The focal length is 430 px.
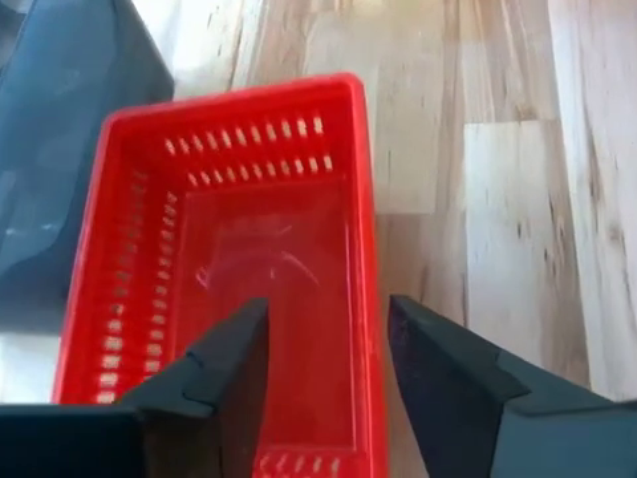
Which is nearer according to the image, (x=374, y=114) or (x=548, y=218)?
(x=548, y=218)

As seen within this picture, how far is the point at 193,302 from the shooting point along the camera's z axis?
0.207m

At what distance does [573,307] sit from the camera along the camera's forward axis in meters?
0.178

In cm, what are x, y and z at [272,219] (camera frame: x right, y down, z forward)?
(-2.3, -1.0, 21.5)

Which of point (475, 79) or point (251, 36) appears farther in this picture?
point (251, 36)

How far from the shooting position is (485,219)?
0.198m

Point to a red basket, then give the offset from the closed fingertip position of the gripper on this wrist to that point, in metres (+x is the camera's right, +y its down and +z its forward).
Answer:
(254,239), offset (-0.036, -0.020, 0.104)

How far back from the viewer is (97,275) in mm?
163

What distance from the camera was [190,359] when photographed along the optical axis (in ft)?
0.225

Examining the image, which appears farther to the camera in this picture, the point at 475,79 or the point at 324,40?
the point at 324,40

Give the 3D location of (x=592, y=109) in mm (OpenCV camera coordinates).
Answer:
(128, -60, 207)

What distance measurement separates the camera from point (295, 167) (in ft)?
0.685

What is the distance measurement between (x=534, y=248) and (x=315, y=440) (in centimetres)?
12.4

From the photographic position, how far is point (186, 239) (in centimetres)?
21.8

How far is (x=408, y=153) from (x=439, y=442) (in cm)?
16.1

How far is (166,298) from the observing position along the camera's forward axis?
0.202 meters

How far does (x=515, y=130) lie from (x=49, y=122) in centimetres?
20.6

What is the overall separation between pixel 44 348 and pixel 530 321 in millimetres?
237
